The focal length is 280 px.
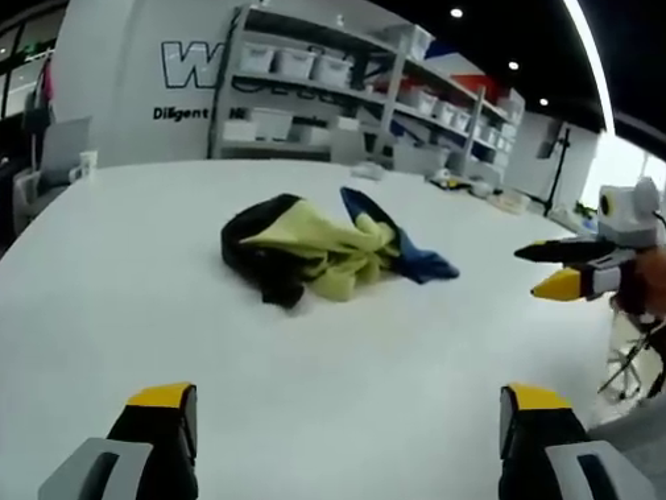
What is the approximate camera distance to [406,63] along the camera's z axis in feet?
7.955

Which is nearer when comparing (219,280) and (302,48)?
(219,280)

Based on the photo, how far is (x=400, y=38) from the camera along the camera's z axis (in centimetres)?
217.1

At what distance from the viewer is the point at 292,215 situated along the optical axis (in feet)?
1.086

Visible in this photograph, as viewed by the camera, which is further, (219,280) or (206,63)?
(206,63)

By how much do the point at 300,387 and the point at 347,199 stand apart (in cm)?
24.4

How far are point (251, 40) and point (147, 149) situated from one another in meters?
1.369

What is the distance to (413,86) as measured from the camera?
3152 millimetres

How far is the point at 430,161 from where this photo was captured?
1.661 meters

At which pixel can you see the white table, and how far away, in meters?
(318,450), 0.153 meters

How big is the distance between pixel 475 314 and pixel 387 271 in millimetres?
142

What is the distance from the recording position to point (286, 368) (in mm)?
216

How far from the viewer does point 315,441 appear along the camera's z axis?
16.0 cm

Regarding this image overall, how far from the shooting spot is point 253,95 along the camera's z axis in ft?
7.560

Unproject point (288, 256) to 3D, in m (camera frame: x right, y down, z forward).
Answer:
(-0.051, 0.007, 0.313)

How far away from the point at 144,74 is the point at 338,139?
6.186ft

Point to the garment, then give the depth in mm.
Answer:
(325,251), 314 mm

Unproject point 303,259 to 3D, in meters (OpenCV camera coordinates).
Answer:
(-0.033, 0.010, 0.317)

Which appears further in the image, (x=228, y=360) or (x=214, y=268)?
(x=214, y=268)
